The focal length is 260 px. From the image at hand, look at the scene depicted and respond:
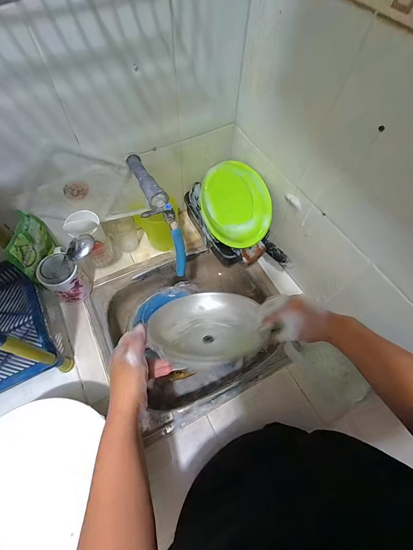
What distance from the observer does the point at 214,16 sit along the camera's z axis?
0.422 metres

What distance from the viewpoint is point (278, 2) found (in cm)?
38.6

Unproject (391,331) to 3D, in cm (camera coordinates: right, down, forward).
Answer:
(32.9, 10.1, 46.1)

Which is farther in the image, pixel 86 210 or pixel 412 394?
pixel 86 210

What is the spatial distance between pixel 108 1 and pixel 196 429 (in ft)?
2.268

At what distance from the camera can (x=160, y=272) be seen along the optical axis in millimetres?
701

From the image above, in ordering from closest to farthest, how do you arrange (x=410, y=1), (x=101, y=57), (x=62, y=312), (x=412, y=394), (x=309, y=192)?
(x=410, y=1), (x=412, y=394), (x=101, y=57), (x=309, y=192), (x=62, y=312)

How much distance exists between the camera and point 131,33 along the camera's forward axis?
0.380m

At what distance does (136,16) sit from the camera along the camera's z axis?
0.368m

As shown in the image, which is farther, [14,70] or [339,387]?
[339,387]

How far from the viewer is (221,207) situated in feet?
1.948

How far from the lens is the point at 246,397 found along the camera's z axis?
53.6cm

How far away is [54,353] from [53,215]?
28.0cm

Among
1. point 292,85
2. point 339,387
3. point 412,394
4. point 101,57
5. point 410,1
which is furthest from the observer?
point 339,387

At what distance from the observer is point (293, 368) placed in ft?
1.849

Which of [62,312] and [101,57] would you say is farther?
[62,312]

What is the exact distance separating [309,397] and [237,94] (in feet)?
2.145

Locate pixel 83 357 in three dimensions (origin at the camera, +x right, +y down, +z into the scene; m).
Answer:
(-0.265, 0.178, 0.560)

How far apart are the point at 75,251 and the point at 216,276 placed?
398 mm

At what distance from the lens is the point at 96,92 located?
42.1 cm

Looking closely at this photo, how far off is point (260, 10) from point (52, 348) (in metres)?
0.686

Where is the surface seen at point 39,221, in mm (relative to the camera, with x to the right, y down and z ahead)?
(-353, -113, 547)

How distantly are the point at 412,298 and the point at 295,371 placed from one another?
0.881ft
